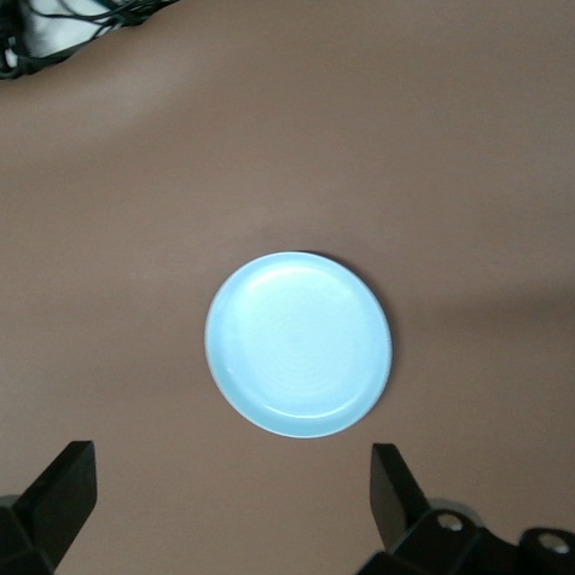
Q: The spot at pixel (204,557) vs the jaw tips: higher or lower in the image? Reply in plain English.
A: In the image, the spot at pixel (204,557) appears lower than the jaw tips.
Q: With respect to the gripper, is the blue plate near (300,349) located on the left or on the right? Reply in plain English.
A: With respect to the fingers, the blue plate is located on the right.
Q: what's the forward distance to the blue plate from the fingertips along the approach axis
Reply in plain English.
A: Counting only the direction the gripper points, the blue plate is ahead of the jaw tips by 11.8 inches.
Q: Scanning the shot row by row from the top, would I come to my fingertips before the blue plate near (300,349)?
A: No.
